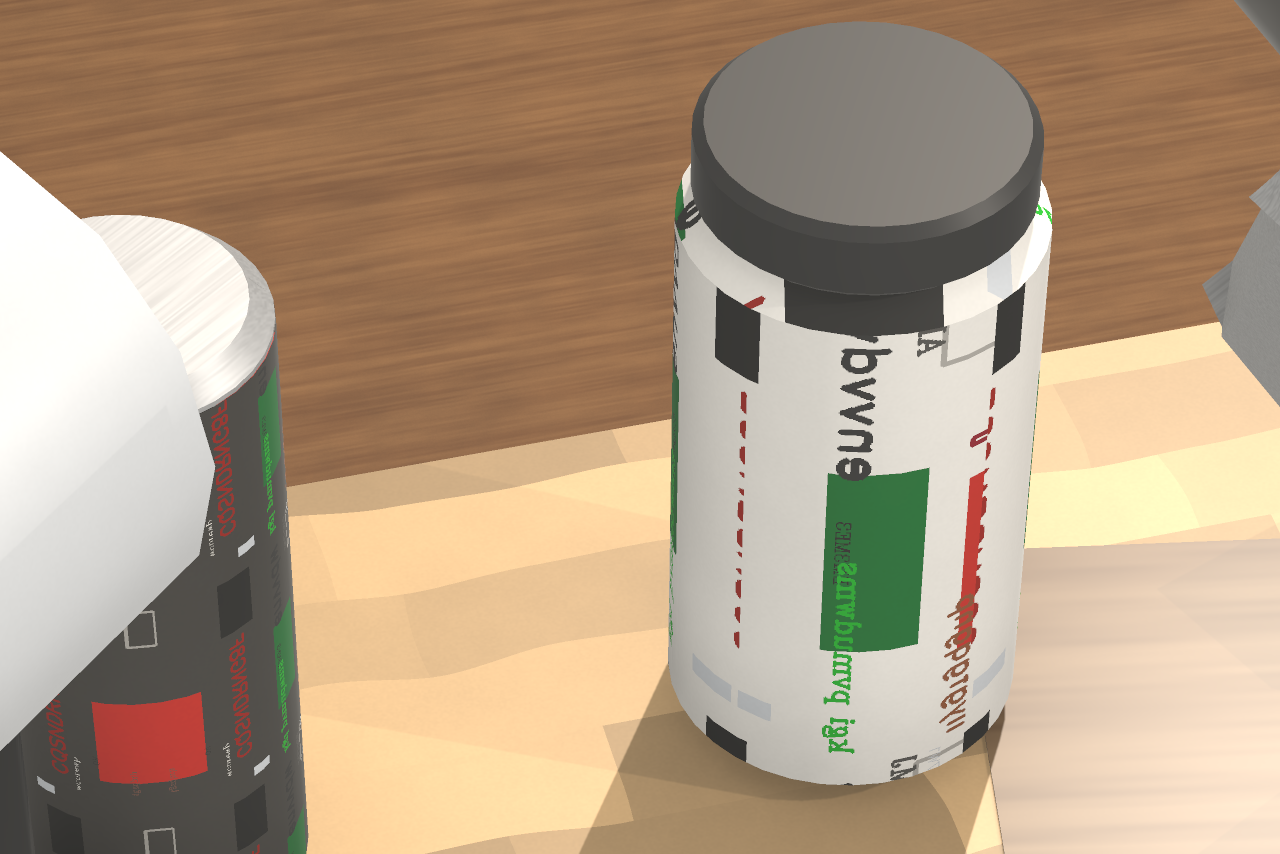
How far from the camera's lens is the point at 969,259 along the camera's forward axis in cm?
75.8

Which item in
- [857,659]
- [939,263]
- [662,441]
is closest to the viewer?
[939,263]

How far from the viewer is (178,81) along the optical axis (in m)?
2.254

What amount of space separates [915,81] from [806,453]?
6.7cm

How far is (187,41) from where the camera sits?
2278 mm

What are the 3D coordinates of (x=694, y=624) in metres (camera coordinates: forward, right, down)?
(0.828, 0.010, 0.036)

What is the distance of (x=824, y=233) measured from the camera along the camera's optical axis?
0.750m

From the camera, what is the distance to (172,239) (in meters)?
0.749

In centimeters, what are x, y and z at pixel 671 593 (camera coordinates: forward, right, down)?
(84.0, 0.6, 3.1)

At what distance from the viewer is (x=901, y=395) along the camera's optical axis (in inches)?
30.29

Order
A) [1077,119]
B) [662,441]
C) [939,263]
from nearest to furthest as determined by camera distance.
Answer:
[939,263] → [662,441] → [1077,119]

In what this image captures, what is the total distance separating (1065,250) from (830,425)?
1.400 metres

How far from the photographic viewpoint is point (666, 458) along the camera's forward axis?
2.981 ft

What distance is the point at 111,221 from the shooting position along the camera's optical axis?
753 millimetres

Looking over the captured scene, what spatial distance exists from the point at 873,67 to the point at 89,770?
0.181 meters

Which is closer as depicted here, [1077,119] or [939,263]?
[939,263]

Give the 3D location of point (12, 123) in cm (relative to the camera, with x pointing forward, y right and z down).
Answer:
(222.8, -30.9, -14.9)

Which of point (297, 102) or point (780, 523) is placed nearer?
point (780, 523)

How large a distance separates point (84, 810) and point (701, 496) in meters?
0.122

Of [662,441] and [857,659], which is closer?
[857,659]

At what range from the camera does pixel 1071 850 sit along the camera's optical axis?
0.830m

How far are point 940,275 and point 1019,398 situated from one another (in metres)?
0.042

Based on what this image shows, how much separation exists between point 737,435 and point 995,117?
71mm
